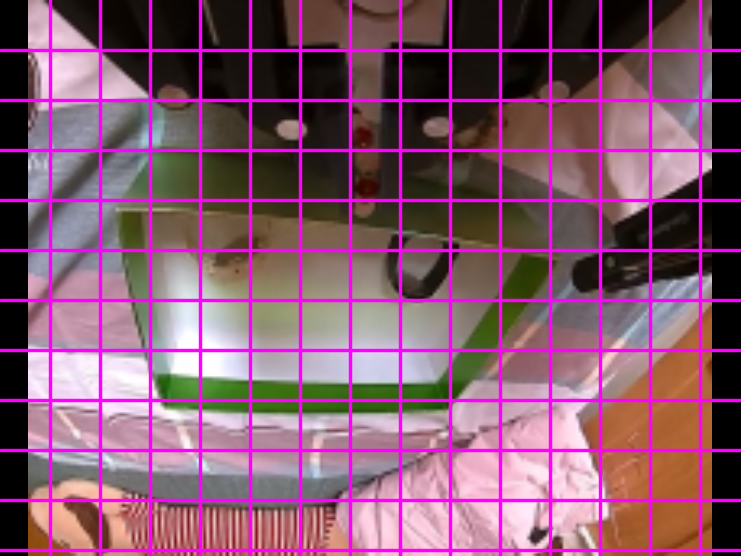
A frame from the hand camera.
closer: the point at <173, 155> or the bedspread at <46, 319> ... point at <173, 155>
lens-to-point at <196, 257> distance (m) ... 0.245
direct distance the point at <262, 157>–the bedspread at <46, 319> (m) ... 0.286
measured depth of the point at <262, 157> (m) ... 0.231
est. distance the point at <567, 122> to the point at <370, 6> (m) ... 0.165
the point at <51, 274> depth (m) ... 0.245
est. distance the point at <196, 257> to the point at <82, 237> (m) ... 0.107
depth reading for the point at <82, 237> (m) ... 0.237
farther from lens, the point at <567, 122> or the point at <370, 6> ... point at <567, 122>
